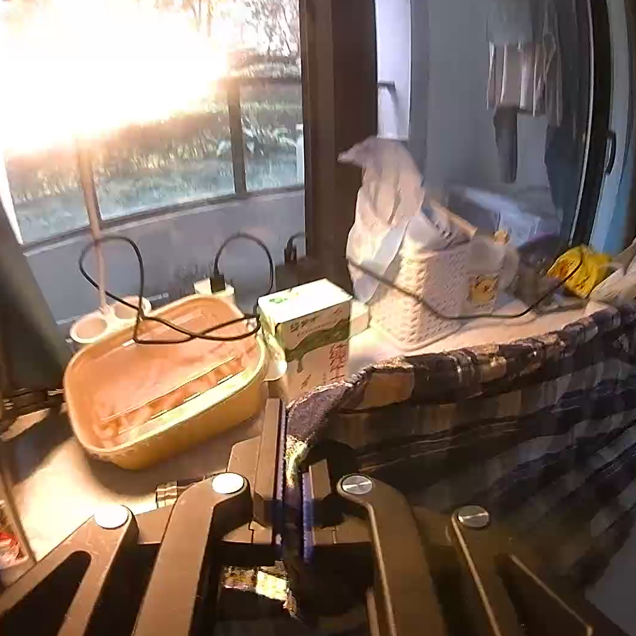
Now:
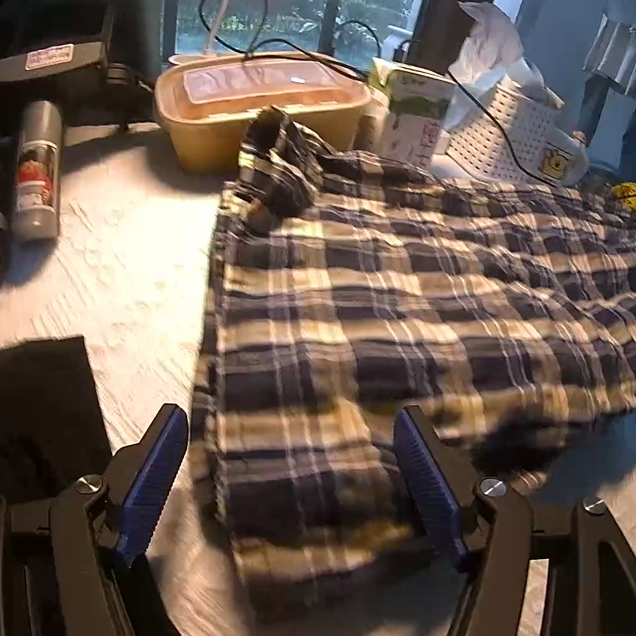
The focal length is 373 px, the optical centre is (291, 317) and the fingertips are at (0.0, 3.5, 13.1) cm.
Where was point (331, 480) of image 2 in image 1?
out of view
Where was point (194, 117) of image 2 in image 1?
[108, 439]
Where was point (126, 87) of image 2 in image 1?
[38, 404]
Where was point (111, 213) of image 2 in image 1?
[72, 529]
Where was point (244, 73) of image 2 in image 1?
[140, 359]
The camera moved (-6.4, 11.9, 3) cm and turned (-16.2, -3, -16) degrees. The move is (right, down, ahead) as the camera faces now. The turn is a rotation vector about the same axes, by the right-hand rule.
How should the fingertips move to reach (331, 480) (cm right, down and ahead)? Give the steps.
Match in image 1: out of view, so can't triangulate
Depth by eye: about 10.7 cm
Right of the camera: about 1.2 cm
Down from the camera: about 5.1 cm
Offset = (right, down, depth) - fingertips = (1.2, 5.1, 10.7) - (0.0, 3.5, 13.1) = (1.2, 1.6, -2.4) cm
Would closing now pinch that exact spot? maybe
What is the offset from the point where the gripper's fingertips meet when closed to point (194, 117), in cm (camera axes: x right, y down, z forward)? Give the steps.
Match in image 1: (108, 439)
Lens distortion: too large to triangulate
Depth by eye: about 22.8 cm
Right of the camera: about -6.8 cm
Down from the camera: about -14.0 cm
Offset = (right, down, depth) - fingertips = (-6.8, -14.0, 22.8) - (0.0, 3.5, 13.1) = (-6.8, -17.5, 9.7) cm
Would closing now pinch that exact spot? no
